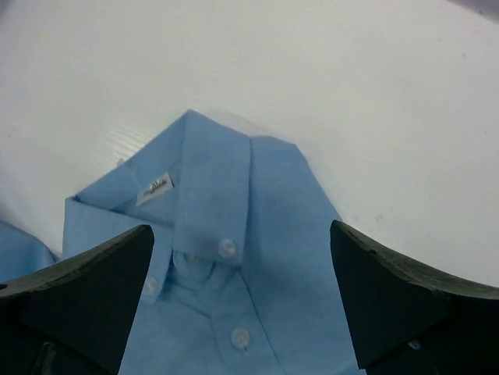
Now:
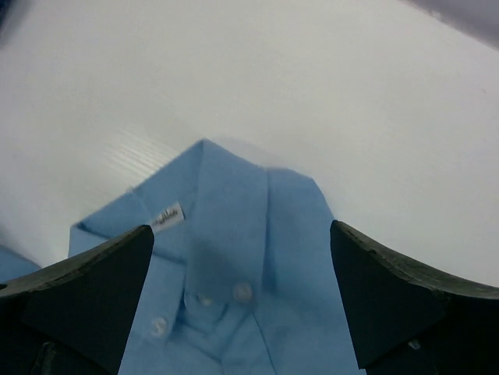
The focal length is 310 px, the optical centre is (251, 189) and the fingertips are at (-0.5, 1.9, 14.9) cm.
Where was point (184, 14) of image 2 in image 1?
out of view
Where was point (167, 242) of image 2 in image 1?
[156, 209]
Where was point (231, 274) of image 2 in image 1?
[217, 235]
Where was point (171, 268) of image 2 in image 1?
[159, 231]
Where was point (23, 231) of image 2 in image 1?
[20, 205]
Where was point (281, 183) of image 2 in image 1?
[264, 148]
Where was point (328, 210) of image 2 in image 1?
[310, 173]
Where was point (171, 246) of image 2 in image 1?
[160, 212]
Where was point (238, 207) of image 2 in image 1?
[222, 172]
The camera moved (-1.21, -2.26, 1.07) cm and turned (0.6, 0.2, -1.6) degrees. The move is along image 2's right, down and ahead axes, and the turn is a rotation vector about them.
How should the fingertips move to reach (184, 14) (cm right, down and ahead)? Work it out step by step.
In image 1: out of view, so can't triangulate
Depth ≈ 25.7 cm
Right of the camera ≈ -5.6 cm
Down from the camera ≈ -14.7 cm
From the fingertips = (right, down, depth) - fingertips = (-5.6, -14.7, 25.7) - (-0.5, 1.9, 14.9) = (-5.1, -16.6, 10.8) cm
Is that point where the fingertips would close? no
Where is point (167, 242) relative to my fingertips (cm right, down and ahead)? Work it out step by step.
In image 1: (156, 209)
Lens distortion: small
Without the rotation = (156, 209) rotated by (-0.6, -0.2, 1.6) degrees = (154, 210)
Disparity in y = 210 - 242 = -32 px
Pixels from centre = 210 - 189 = 21 px
Depth = (focal length * move down - pixels from centre * move ahead) / disparity = (310 * (-2.26) - 21 * 1.07) / (-32) = (-700.6 - 22.47) / (-32) = -723.07 / (-32) = 22.6 cm
Right of the camera = (x - centre x) * depth / focal length = (167 - 251) * 22.6 / 310 = -6.1 cm
Down from the camera = (y - centre y) * depth / focal length = (242 - 189) * 22.6 / 310 = 3.9 cm
From the fingertips = (right, down, depth) - fingertips = (-6.1, 3.9, 22.6) - (-0.5, 1.9, 14.9) = (-5.6, 2.0, 7.7) cm
Is that point where the fingertips would close? no
